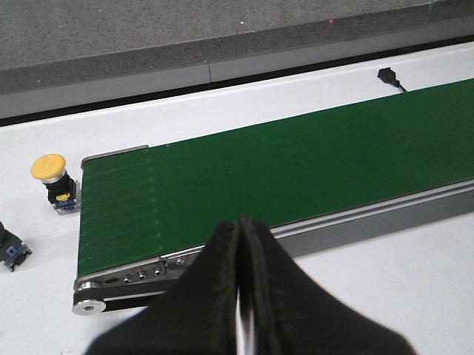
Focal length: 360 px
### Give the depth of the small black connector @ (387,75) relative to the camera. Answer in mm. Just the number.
607

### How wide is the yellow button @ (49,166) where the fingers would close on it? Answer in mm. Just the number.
38

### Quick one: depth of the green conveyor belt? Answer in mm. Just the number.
385

